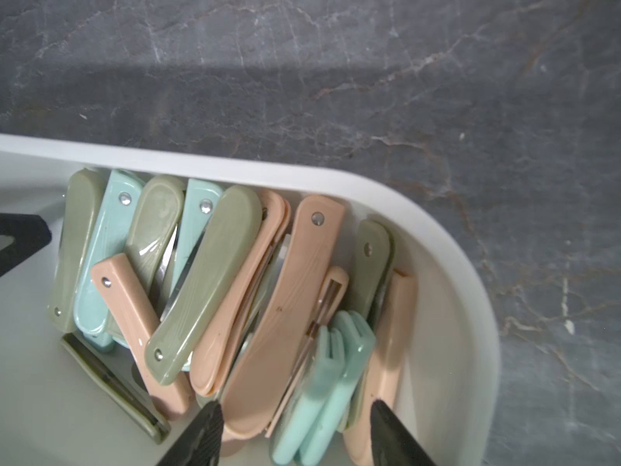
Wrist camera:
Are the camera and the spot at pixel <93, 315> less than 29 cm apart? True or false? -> true
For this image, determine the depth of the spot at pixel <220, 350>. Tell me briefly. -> Depth: 11.6 cm.
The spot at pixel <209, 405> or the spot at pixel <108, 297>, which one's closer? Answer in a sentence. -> The closer one is the spot at pixel <209, 405>.
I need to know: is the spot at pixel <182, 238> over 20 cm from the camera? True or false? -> false
